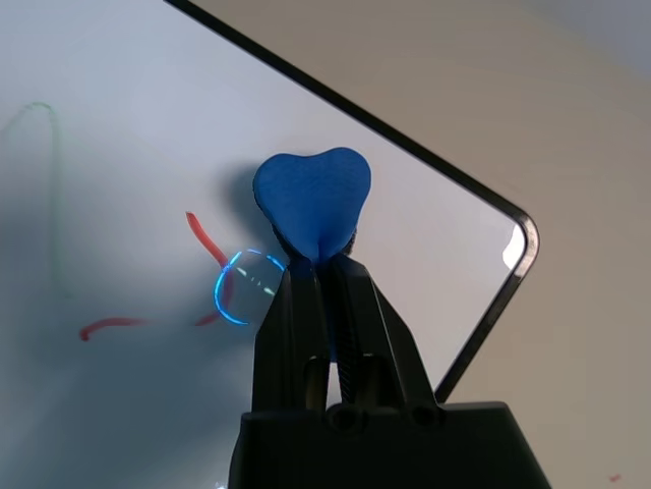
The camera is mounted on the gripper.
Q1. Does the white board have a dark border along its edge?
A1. Yes, the white board has a dark border along its edge.

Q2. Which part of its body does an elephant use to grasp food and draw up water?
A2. An elephant uses its trunk to grasp food and draw up water.

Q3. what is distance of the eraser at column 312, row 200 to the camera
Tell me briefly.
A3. Roughly 0.134 m from the viewpoint.

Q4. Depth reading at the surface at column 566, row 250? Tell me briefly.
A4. Close to 0.210 m.

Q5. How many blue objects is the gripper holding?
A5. One blue object

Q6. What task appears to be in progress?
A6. Wiping marks off a whiteboard

